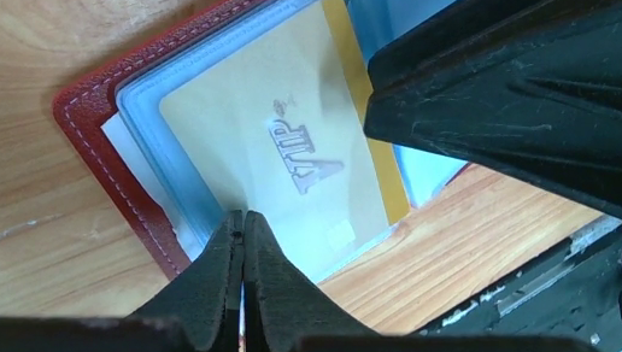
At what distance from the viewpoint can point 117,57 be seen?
123 mm

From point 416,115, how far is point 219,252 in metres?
0.06

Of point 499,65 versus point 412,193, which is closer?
point 499,65

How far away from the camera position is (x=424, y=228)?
8.44 inches

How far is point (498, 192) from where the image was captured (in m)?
0.23

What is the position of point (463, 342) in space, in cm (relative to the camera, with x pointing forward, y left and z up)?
(3.4, -0.9, -1.0)

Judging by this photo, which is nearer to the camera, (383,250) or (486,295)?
(383,250)

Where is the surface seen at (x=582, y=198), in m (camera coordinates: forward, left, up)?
(0.130, -0.063, -0.005)

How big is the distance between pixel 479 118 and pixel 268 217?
64 mm

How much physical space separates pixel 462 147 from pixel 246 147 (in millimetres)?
55

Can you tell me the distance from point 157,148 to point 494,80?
81mm

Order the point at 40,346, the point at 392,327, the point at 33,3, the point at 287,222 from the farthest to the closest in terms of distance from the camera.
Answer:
the point at 392,327
the point at 287,222
the point at 33,3
the point at 40,346

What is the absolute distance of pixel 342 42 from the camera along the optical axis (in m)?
0.14

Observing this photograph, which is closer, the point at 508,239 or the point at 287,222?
the point at 287,222

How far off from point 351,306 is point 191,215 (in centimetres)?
9.1

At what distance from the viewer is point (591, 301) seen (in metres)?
0.31

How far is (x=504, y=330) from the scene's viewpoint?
0.903ft

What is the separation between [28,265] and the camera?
0.13 meters

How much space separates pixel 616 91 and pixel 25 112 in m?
0.13

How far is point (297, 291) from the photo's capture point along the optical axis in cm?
9.0

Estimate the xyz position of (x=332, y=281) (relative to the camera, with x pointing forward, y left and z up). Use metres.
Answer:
(0.196, -0.007, -0.039)

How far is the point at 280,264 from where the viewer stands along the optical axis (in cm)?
10.2

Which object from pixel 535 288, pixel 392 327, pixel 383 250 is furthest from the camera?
pixel 535 288
